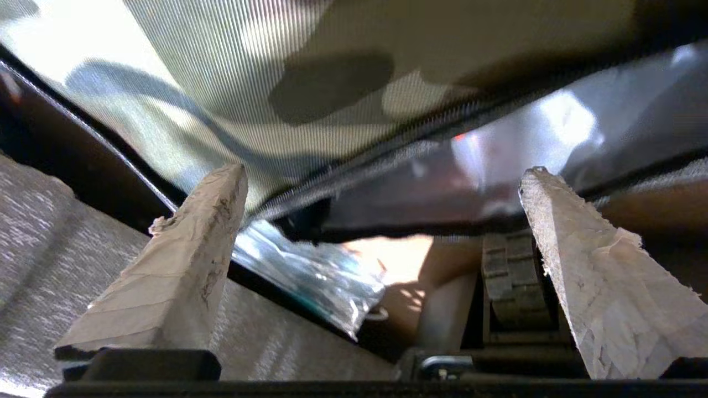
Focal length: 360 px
Point <267, 295> appears at a camera distance of 625 mm.
The camera sees point <522, 288> at a depth of 345 mm.
The distance between the lens and point <414, 78> is 116 mm.
The image puts point <291, 306> at a depth of 650 mm.
Point <607, 171> sits 130 mm from the camera.
